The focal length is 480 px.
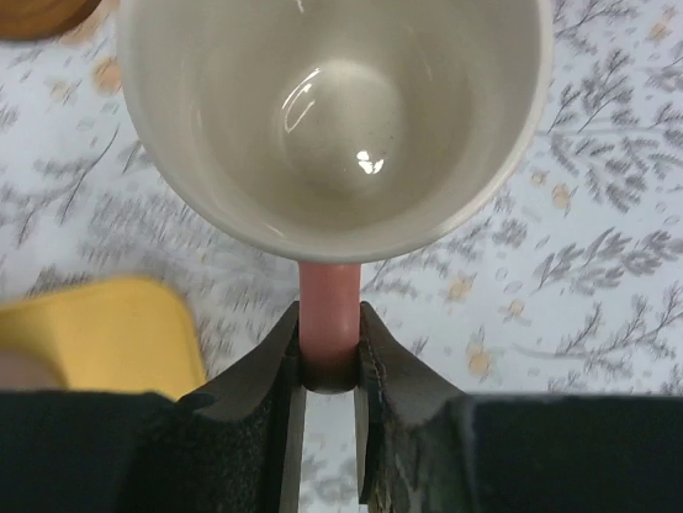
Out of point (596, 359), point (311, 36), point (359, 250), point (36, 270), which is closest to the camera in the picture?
point (359, 250)

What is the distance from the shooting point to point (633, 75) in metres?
0.313

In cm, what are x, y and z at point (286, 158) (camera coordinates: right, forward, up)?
(-1.5, 12.9, 2.6)

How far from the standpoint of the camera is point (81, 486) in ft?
0.100

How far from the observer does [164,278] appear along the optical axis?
0.905ft

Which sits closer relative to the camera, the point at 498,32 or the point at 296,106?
the point at 498,32

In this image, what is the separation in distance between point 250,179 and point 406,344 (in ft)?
0.646

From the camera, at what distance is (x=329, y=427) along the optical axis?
0.935ft

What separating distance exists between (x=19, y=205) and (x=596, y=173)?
349 mm

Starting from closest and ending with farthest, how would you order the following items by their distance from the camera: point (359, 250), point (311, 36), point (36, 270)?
point (359, 250), point (311, 36), point (36, 270)

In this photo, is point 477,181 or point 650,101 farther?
point 650,101

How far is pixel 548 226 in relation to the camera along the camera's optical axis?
30.4 cm

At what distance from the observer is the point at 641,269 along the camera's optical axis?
12.24 inches

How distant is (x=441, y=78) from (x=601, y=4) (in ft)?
0.891

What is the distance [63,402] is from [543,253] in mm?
306

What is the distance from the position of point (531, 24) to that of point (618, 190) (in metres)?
0.264

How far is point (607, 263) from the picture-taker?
12.13 inches

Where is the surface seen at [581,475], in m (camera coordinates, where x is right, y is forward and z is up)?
(0.016, 0.031, -0.014)

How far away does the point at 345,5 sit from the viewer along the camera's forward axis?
115mm

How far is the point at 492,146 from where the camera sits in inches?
3.85

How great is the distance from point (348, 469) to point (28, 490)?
27.9 centimetres

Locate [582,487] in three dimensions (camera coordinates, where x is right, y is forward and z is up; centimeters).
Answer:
(1.5, 3.1, -1.5)

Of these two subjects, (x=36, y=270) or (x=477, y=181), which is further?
(x=36, y=270)
